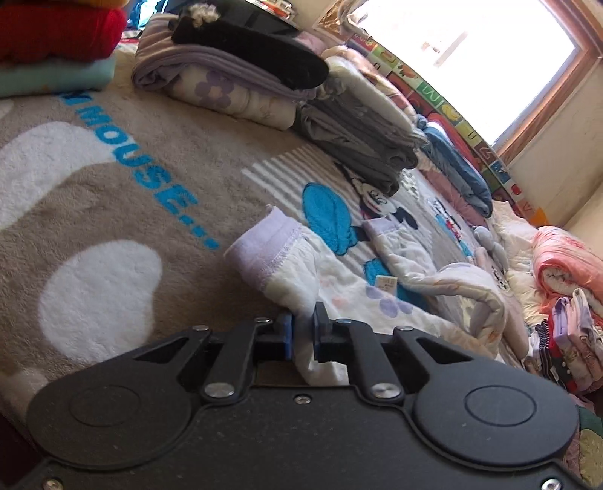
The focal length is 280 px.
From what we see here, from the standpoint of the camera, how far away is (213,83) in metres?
0.281

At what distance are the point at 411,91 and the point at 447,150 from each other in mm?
524

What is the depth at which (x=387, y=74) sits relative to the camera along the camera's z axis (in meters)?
1.381

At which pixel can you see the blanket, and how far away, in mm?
(112, 196), 149 mm

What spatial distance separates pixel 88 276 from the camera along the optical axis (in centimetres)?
11.2

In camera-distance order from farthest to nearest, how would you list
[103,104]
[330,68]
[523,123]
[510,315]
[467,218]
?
[523,123] > [467,218] > [510,315] > [330,68] > [103,104]

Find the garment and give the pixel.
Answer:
(320, 271)

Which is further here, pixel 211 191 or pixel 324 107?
pixel 324 107

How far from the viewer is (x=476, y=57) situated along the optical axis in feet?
4.060

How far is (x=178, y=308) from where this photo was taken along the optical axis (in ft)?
0.448

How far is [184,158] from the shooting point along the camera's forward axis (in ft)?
0.720

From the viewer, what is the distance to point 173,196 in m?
0.184

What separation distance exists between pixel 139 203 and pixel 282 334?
5.16 inches

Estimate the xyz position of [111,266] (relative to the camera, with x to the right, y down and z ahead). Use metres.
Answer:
(-0.102, 0.013, 0.124)

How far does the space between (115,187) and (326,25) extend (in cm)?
179.9

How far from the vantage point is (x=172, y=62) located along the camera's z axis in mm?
233

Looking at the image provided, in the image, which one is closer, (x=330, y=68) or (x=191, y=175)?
(x=191, y=175)

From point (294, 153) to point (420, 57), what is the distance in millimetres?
1597

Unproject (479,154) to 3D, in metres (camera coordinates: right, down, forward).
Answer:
(1.088, -0.544, 1.421)
